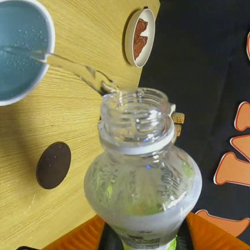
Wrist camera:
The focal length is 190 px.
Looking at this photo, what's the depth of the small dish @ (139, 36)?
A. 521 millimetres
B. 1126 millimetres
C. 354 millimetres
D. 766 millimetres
A
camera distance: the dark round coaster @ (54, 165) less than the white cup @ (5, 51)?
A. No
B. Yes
A
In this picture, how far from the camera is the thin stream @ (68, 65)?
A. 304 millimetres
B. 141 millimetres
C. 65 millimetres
A
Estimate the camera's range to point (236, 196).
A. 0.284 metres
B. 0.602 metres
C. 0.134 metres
B
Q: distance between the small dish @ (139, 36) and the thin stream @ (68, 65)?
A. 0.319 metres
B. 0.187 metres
A
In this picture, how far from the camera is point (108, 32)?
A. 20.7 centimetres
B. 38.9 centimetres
B
